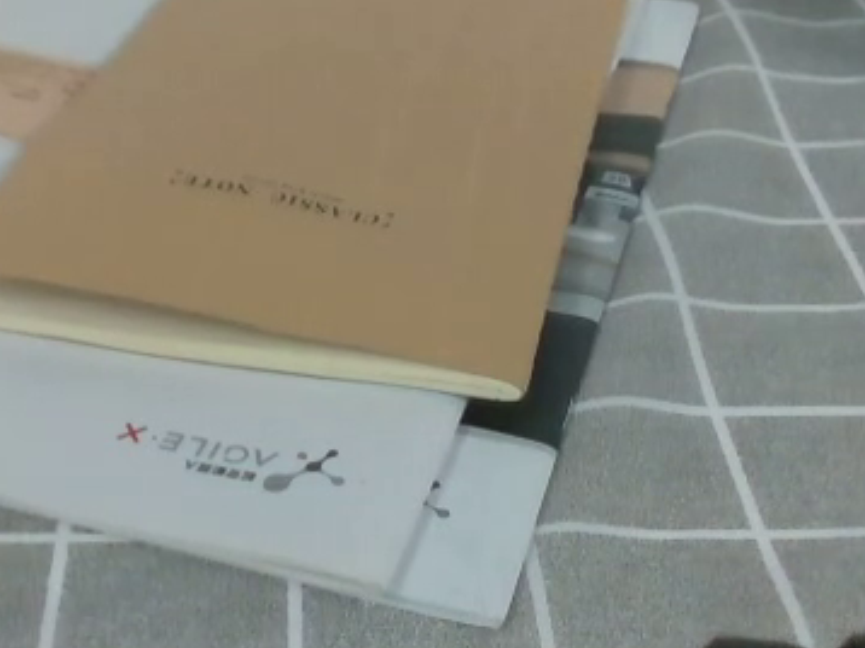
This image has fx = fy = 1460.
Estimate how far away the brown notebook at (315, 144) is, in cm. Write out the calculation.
Actual size ≈ 14.1 cm
Edges: (81, 91), (571, 202)
Size in pixels = √((571 − 81)² + (202 − 91)²) = 502 px
Distance from the camera = focal length × actual size / size in pixels = 1460 × 14.1 / 502 = 41.0 cm
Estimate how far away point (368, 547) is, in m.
0.294
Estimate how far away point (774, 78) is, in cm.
44.2
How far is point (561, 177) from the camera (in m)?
0.378
